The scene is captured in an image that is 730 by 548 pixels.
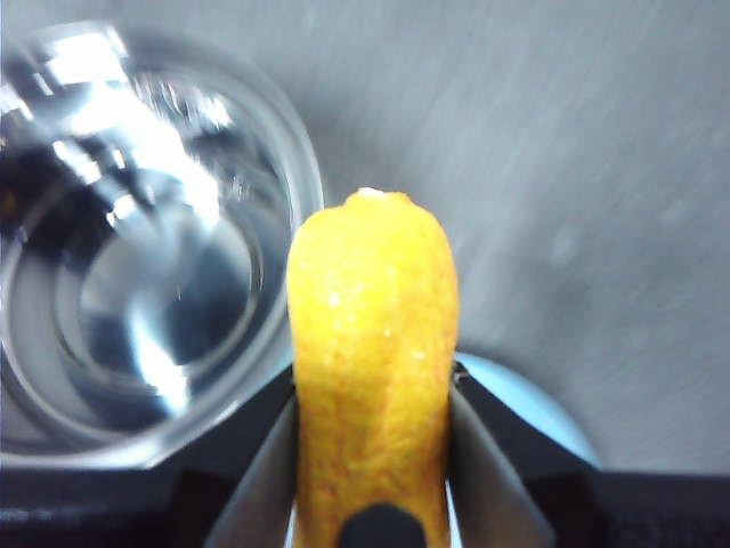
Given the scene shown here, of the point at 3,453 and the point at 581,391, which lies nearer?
the point at 3,453

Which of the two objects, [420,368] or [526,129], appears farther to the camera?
[526,129]

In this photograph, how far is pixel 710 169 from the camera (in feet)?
1.261

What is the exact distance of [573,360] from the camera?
13.66 inches

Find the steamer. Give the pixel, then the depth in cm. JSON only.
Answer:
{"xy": [127, 263], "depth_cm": 34.2}

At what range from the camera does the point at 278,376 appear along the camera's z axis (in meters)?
0.116

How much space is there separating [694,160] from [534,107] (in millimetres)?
124

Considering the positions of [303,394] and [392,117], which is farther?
[392,117]

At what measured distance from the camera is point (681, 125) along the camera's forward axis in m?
0.396

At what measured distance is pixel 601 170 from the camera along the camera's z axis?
15.28 inches

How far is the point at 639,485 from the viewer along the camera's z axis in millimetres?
57

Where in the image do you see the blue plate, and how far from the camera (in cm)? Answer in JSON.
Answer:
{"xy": [536, 412], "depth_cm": 32.0}

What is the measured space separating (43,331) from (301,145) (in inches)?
8.03

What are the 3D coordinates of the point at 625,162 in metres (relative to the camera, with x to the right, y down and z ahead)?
(0.189, -0.082, 0.389)

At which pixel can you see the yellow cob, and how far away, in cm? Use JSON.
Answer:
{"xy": [371, 365], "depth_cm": 9.6}

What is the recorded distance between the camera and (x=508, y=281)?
1.201 feet

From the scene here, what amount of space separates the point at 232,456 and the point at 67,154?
29.2 cm

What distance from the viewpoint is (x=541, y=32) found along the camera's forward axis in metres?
0.430

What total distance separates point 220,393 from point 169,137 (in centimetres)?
17.0

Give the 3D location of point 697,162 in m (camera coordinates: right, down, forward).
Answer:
(0.242, -0.082, 0.386)
